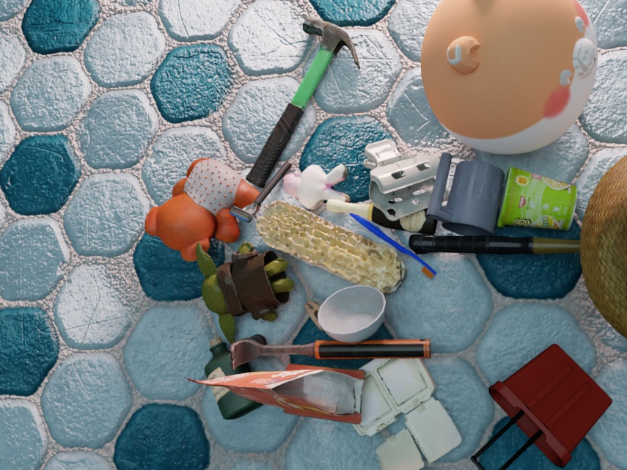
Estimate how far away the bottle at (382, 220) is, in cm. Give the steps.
Opposite edges: (324, 206), (437, 224)
Actual size across the view ≈ 18.7 cm
Apparent size = √((437 - 324)² + (224 - 206)²) = 114 px
Focal length ≈ 670 px
Depth = focal length × actual size / apparent size = 670 × 18.7 / 114 = 109.9 cm
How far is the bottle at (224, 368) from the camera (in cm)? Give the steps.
Opposite edges: (213, 338), (245, 415)
Actual size across the view ≈ 13.5 cm
Apparent size = √((245 - 213)² + (415 - 338)²) = 83 px
Depth = focal length × actual size / apparent size = 670 × 13.5 / 83 = 109.0 cm
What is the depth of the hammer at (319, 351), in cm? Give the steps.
Opposite edges: (231, 354), (430, 344)
Actual size across the view ≈ 30.4 cm
Apparent size = √((430 - 231)² + (354 - 344)²) = 199 px
Depth = focal length × actual size / apparent size = 670 × 30.4 / 199 = 102.4 cm
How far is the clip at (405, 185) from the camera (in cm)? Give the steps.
Opposite edges: (392, 140), (392, 221)
Actual size across the view ≈ 13.0 cm
Apparent size = 221 - 140 = 81 px
Depth = focal length × actual size / apparent size = 670 × 13.0 / 81 = 107.5 cm
